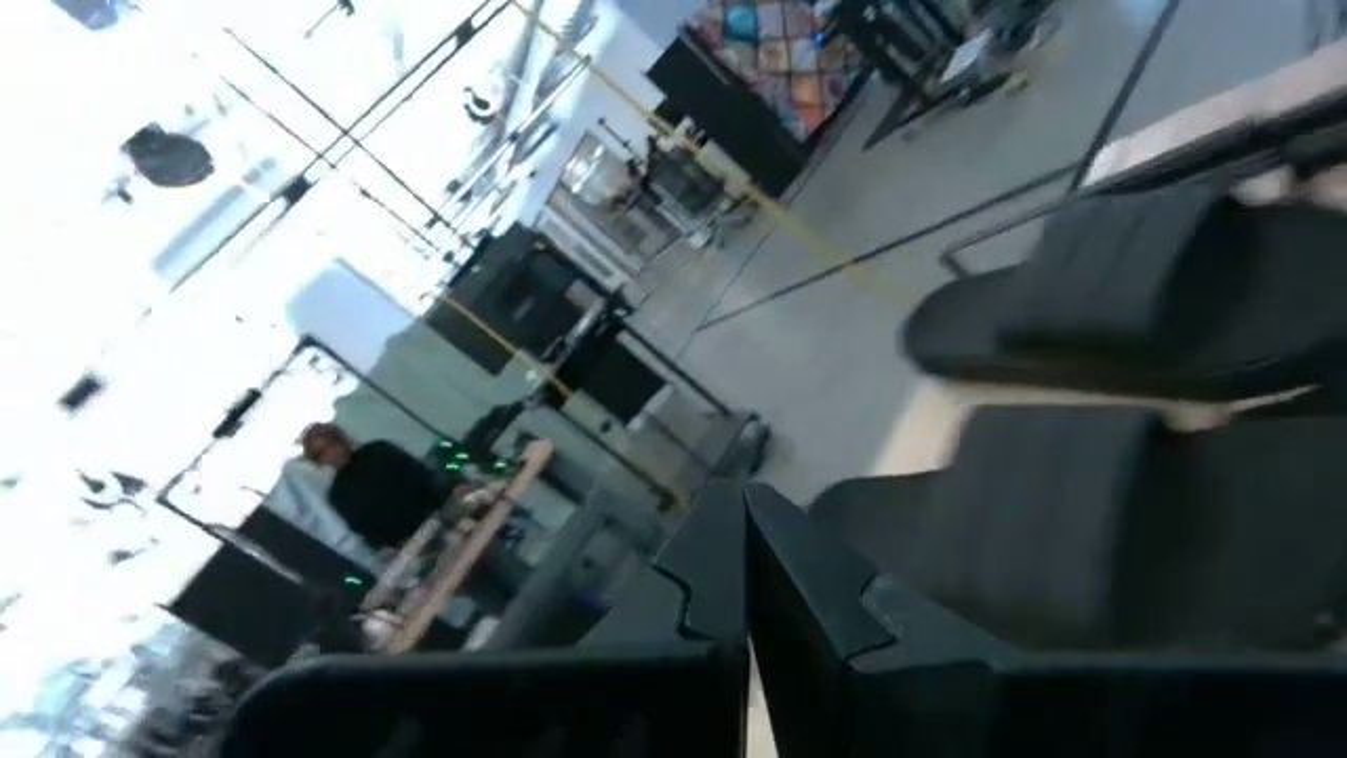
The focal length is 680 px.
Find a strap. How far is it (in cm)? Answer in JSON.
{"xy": [1032, 495], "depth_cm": 25.0}
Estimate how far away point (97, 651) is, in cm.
333.7
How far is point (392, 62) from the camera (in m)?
4.000
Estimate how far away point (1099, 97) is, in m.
2.787
